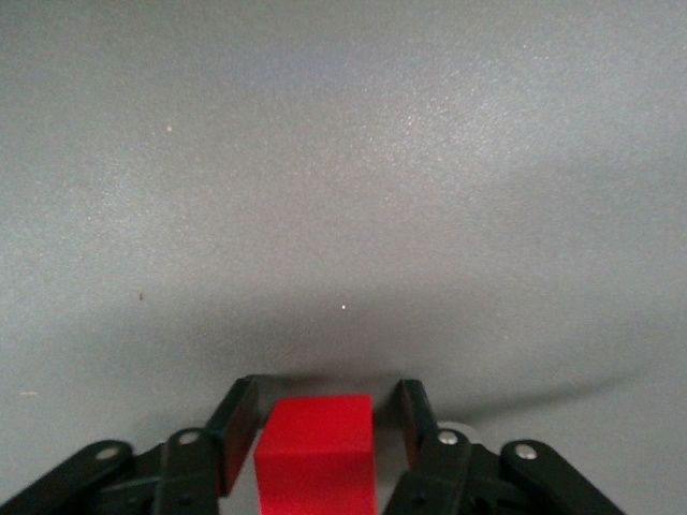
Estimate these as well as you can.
Q: Depth of the spot at <315, 197> from the viewer? [centimetres] Round it.
A: 15
Q: Depth of the spot at <77, 18> from the viewer? [centimetres] Round it.
A: 14
Q: Depth of the spot at <175, 120> from the viewer? [centimetres] Round it.
A: 14
Q: Depth of the spot at <162, 235> from the viewer? [centimetres] Round it.
A: 15
Q: Depth of the spot at <35, 181> from the viewer? [centimetres] Round it.
A: 15
Q: Depth of the spot at <292, 264> from the viewer? [centimetres] Round it.
A: 15
Q: Could you check if the spot at <47, 334> is closer to the camera than 28 cm? Reply YES or NO.
A: YES
